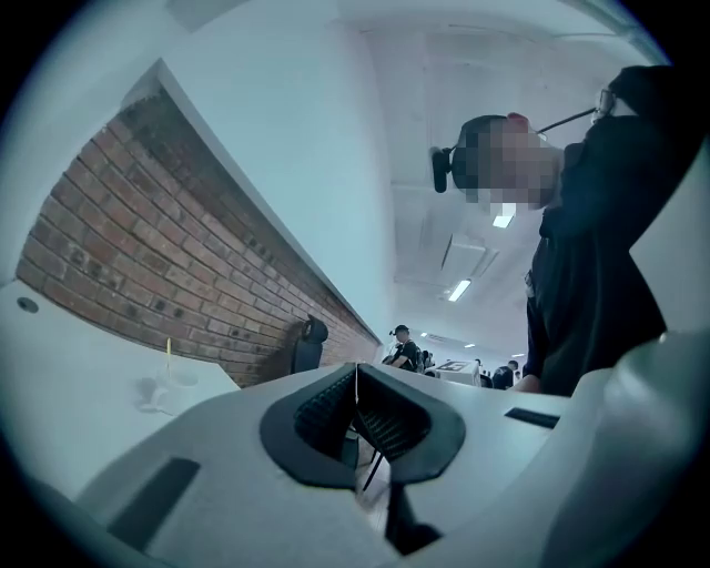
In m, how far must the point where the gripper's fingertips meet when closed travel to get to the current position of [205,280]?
0.722

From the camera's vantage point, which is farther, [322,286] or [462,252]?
[462,252]

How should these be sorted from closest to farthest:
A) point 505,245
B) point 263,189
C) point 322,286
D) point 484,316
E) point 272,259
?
point 263,189, point 272,259, point 322,286, point 505,245, point 484,316

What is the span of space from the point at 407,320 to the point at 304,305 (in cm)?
489.9

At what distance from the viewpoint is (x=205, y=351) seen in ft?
1.778

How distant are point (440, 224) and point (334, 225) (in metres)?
2.141

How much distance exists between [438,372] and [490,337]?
637.3cm

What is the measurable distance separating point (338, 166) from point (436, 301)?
467.2 centimetres

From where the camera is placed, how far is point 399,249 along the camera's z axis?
11.046 ft

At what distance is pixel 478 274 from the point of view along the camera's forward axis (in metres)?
2.679

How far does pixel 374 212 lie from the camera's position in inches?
69.29

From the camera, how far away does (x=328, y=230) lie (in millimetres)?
1023

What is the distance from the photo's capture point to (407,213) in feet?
8.331

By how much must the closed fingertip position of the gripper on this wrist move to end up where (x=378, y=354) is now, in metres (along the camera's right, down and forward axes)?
(0.666, 2.017, 4.390)

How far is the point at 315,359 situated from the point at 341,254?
80.7 centimetres

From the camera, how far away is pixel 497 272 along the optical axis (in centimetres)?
289.1

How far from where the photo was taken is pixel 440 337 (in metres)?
5.214

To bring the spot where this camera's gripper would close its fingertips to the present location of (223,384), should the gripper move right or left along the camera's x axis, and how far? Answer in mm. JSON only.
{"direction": "left", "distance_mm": 477}

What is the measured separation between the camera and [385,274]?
294.7 cm

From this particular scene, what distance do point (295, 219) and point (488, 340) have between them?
6.443 m

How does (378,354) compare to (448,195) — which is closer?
(448,195)

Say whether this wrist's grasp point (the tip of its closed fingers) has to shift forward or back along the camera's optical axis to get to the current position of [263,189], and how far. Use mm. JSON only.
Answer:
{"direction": "forward", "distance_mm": 432}

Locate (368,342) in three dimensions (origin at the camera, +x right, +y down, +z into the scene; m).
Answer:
(0.289, 1.272, 3.378)

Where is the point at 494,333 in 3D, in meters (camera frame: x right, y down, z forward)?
(4.455, 1.667, 4.348)

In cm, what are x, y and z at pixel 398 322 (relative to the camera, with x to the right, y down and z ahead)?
(151.5, 141.7, 561.5)

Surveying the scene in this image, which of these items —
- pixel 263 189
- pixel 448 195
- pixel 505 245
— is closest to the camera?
pixel 263 189

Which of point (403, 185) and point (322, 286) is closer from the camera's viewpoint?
point (322, 286)
